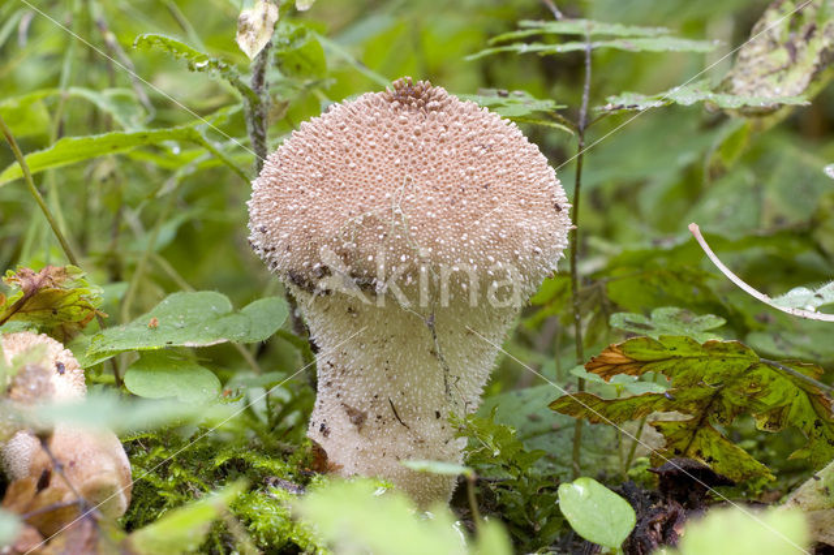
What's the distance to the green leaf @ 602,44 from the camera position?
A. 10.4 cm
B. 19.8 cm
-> B.
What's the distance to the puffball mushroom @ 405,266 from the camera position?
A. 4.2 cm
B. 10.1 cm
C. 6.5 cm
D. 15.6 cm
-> D.
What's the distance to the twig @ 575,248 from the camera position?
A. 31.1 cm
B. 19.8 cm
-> B.
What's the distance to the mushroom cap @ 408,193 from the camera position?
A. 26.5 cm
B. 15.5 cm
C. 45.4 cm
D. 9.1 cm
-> B.
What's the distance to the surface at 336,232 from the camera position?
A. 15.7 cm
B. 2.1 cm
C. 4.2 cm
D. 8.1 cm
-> A.
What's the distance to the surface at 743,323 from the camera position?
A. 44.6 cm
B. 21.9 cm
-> B.
